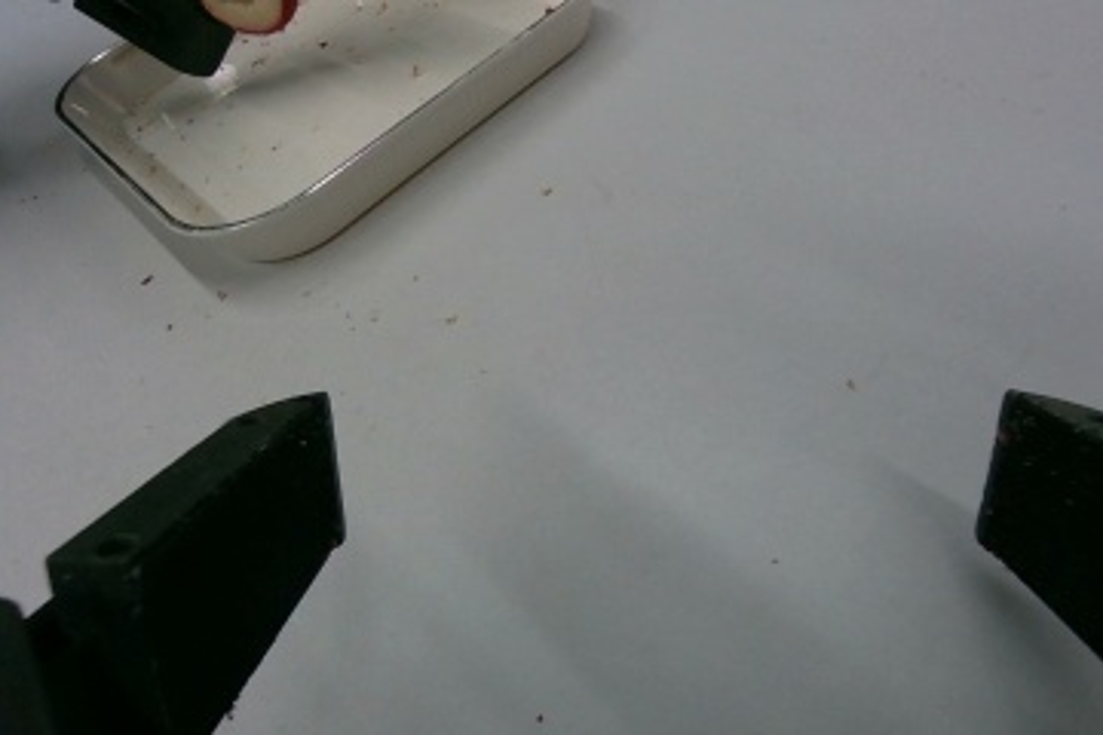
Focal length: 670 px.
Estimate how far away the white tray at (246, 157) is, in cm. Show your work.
Real size ≈ 12.9 cm
Opposite edges: (106, 175), (549, 66)
Size in pixels = sqrt((549 - 106)^2 + (175 - 66)^2) = 456 px
Depth = focal length * real size / size in pixels = 670 * 12.9 / 456 = 19.0 cm
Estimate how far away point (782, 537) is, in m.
0.109
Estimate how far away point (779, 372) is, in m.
0.128
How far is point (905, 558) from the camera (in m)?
0.103
